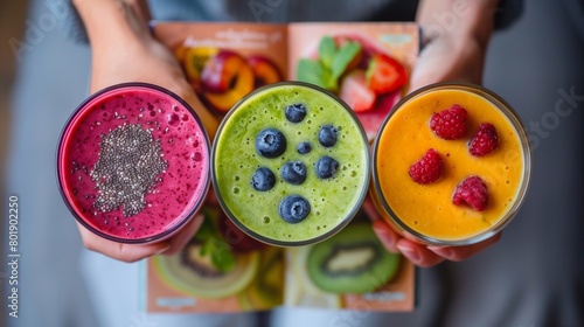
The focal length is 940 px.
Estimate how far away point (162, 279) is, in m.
0.566
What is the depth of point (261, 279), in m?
0.572
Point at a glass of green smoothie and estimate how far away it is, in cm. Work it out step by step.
Pixel: (290, 164)
Opposite edges: (290, 245), (291, 82)
Apparent size = sqrt((291 - 290)^2 + (245 - 82)^2) = 163 px
Actual size: about 8.5 cm
Depth = focal length * actual size / apparent size = 940 * 8.5 / 163 = 49.0 cm
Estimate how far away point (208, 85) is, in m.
0.565
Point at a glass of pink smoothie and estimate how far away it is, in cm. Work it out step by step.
Pixel: (133, 164)
Opposite edges: (130, 242), (137, 83)
Apparent size = sqrt((137 - 130)^2 + (242 - 83)^2) = 159 px
Actual size: about 8.3 cm
Depth = focal length * actual size / apparent size = 940 * 8.3 / 159 = 49.1 cm
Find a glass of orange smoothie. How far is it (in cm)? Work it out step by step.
Pixel: (451, 165)
Opposite edges: (411, 238), (489, 91)
Apparent size = sqrt((489 - 411)^2 + (238 - 91)^2) = 166 px
Actual size: about 8.7 cm
Depth = focal length * actual size / apparent size = 940 * 8.7 / 166 = 49.3 cm
